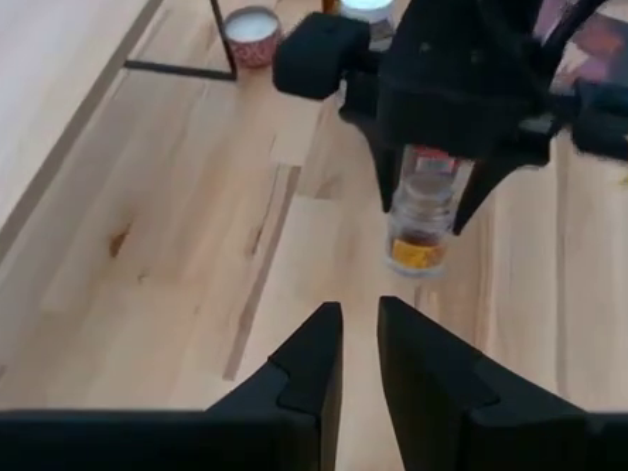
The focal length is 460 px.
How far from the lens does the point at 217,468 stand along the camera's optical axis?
3.5 centimetres

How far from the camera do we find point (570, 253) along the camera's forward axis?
0.364 m

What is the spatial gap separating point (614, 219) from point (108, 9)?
41.9 cm

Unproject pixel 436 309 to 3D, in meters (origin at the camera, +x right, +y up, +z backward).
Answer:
(0.093, -0.056, -0.348)

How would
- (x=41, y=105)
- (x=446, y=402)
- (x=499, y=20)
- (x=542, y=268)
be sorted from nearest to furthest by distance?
(x=446, y=402)
(x=499, y=20)
(x=41, y=105)
(x=542, y=268)

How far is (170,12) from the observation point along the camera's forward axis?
1.782 ft

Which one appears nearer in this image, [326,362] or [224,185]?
[326,362]

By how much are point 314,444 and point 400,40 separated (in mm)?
163

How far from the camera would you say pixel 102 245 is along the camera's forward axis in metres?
0.392

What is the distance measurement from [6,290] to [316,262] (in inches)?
10.13

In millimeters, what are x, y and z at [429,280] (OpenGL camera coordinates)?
(91, -36, -360)

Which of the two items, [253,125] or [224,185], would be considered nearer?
[224,185]

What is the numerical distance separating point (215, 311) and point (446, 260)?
187 millimetres

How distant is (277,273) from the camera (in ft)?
1.213

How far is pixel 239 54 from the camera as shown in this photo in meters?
0.470

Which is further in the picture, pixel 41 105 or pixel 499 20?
pixel 41 105

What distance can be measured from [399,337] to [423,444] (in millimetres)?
19

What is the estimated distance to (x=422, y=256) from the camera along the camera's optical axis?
282mm

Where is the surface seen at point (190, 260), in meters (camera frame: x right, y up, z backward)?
(-0.102, -0.021, -0.380)

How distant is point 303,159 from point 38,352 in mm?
269

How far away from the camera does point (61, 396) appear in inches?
13.03

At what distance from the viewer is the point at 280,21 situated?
20.62 inches

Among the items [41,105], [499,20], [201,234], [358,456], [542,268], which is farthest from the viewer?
[201,234]
